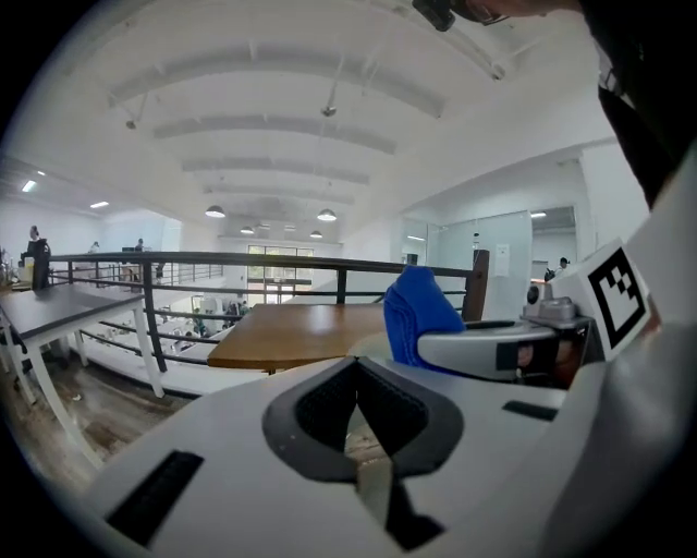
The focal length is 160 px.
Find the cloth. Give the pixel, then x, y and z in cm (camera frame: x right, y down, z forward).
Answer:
(419,315), at (5.5, 3.0, 12.5)

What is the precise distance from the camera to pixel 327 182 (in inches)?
165.06

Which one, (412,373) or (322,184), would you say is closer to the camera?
(412,373)

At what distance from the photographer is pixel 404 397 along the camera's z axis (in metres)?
0.063

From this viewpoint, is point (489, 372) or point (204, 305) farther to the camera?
point (204, 305)

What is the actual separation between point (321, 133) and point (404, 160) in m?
1.732

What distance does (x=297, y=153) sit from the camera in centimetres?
306.3

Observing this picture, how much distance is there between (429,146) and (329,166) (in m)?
2.368

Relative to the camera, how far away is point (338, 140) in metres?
2.737

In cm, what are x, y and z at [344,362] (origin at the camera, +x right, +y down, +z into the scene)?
(-0.4, 5.2, 9.6)

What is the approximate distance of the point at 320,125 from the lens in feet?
7.796

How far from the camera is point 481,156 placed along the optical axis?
4.578ft

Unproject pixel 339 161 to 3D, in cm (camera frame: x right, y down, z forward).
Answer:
(-26.8, -274.7, 341.1)

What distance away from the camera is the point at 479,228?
3.198 m

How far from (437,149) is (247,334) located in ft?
10.526

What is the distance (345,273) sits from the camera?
1.094 m

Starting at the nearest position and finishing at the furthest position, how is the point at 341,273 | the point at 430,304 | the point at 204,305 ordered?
the point at 430,304 < the point at 341,273 < the point at 204,305

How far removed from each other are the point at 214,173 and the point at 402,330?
5.350 metres
